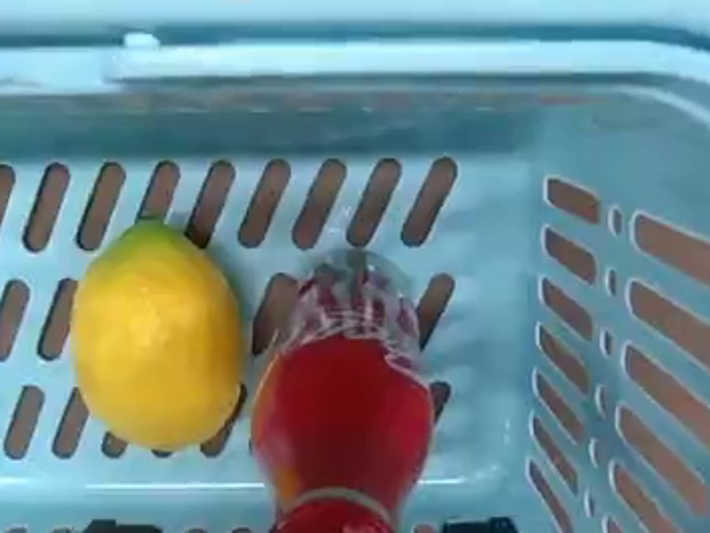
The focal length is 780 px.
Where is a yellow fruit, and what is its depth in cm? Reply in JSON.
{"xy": [157, 333], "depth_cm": 26.8}
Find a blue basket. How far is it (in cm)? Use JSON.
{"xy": [309, 3], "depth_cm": 12.0}
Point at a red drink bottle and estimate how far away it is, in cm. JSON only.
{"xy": [341, 413], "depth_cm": 18.8}
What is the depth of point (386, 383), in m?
0.200
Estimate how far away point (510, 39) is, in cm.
12.6
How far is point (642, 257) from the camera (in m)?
0.212
